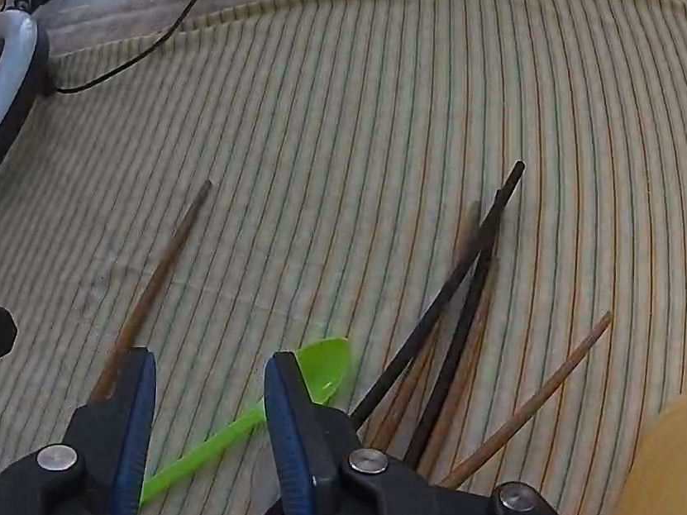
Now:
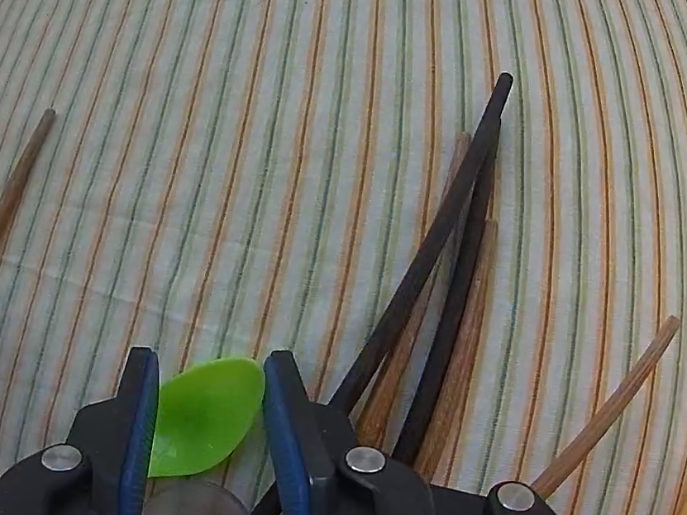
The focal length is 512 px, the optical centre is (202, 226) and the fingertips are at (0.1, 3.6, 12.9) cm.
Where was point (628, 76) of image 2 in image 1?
[603, 152]
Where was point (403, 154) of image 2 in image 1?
[442, 216]
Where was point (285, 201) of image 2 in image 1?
[367, 245]
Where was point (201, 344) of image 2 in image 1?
[312, 333]
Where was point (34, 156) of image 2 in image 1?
[196, 211]
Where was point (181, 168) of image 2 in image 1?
[301, 224]
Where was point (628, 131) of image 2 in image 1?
[599, 191]
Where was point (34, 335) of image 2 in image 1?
[196, 330]
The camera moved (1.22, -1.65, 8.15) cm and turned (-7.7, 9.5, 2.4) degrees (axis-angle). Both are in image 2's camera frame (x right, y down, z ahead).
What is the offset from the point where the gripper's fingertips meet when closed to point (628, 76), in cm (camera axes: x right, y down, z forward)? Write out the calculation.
In image 1: (603, 152)
Lens distortion: large, but it has little effect on this depth
Corrected for the turn = (603, 152) rotated by (7.7, -9.5, -2.4) degrees = (485, 78)
Disparity in x = 485 − 628 = -143 px
Pixels from centre = 485 − 202 = 283 px
Depth = (focal length × move right − pixels from centre × move ahead) / disparity = (512 × 1.22 − 283 × 8.15) / (-143) = (624.64 − 2306.45) / (-143) = -1681.81 / (-143) = 11.8 cm
Right of the camera ≈ 13.9 cm
Down from the camera ≈ -4.9 cm
Offset = (right, down, depth) − fingertips = (13.9, -4.9, 11.8) − (0.1, 3.6, 12.9) = (13.8, -8.5, -1.1) cm
Would closing now pinch that exact spot? no
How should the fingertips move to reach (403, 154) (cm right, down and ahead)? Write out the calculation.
In image 1: (442, 216)
Lens distortion: too large to triangulate
Depth by eye ≈ 13.2 cm
Right of the camera ≈ 5.5 cm
Down from the camera ≈ -2.0 cm
Offset = (right, down, depth) − fingertips = (5.5, -2.0, 13.2) − (0.1, 3.6, 12.9) = (5.4, -5.6, 0.3) cm
Would closing now pinch that exact spot? no
